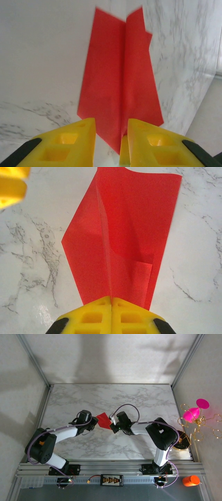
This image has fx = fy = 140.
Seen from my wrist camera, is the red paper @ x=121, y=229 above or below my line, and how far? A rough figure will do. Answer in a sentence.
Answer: Nudge it 37 millimeters up.
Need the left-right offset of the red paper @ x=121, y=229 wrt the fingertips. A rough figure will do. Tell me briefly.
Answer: Looks like 9 millimeters right.
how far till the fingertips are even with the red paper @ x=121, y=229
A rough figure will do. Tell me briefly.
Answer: 55 millimeters.
